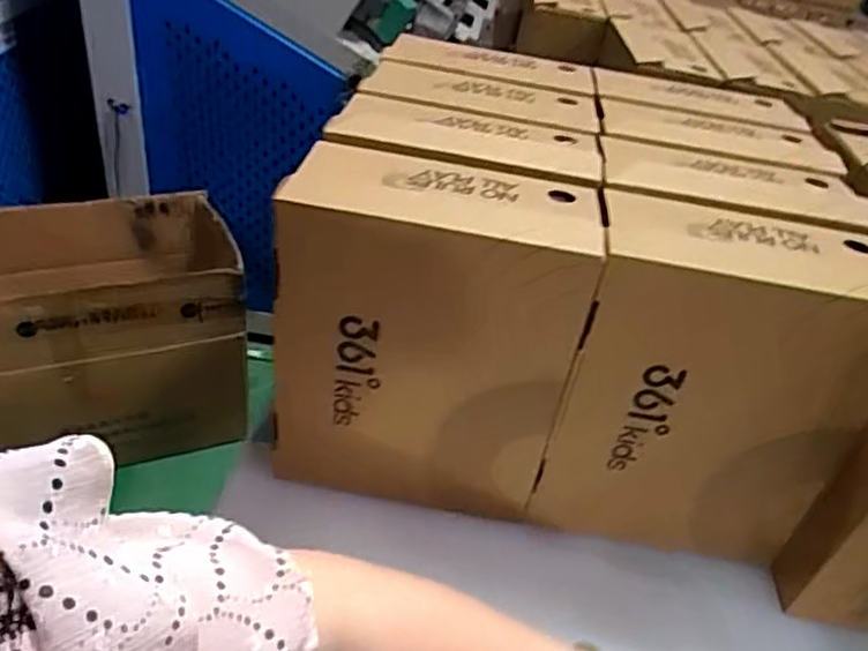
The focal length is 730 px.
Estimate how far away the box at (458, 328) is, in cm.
68.5
